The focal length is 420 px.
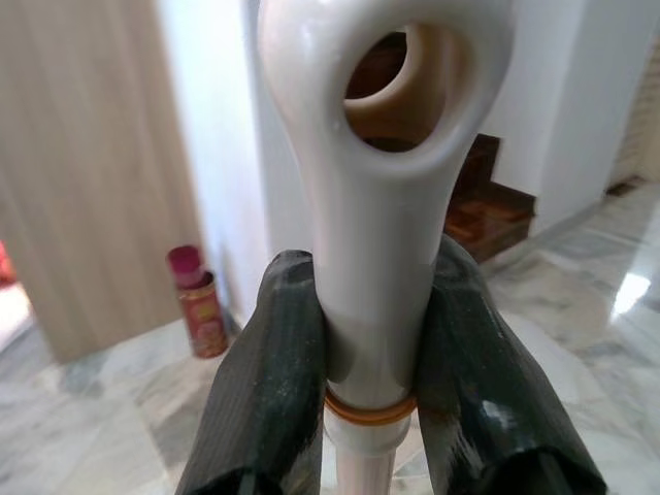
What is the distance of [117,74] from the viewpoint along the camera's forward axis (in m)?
0.934

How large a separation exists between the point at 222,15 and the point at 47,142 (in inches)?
19.55

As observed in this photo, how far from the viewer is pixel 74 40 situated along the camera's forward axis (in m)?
0.871

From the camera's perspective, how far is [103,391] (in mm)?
1054

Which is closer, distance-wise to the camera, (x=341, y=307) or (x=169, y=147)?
(x=341, y=307)

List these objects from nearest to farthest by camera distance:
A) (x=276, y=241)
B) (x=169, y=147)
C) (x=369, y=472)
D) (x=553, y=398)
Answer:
1. (x=553, y=398)
2. (x=369, y=472)
3. (x=276, y=241)
4. (x=169, y=147)

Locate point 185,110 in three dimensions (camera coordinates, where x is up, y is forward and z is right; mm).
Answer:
(310, 964, -343)

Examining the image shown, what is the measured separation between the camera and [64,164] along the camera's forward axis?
0.948 metres

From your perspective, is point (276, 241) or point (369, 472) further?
point (276, 241)

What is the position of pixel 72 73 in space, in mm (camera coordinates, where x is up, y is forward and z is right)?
(366, 890, -556)

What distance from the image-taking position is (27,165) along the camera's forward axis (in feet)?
2.985

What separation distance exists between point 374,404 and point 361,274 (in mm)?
33

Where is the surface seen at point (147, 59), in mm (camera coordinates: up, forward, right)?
(425, 954, -425)

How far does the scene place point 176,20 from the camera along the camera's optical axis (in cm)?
83.8

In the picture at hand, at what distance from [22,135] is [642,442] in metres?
1.465

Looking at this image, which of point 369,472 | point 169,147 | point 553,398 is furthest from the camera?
point 169,147

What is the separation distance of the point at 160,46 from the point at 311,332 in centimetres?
107.5

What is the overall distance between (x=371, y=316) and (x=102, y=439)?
3.610 feet

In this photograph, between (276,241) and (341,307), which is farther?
(276,241)

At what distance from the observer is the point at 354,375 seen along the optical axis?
0.080m

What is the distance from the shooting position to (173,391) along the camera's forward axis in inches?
41.26

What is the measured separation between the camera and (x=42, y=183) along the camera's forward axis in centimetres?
93.9

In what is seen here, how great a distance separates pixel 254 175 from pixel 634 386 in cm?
102.2
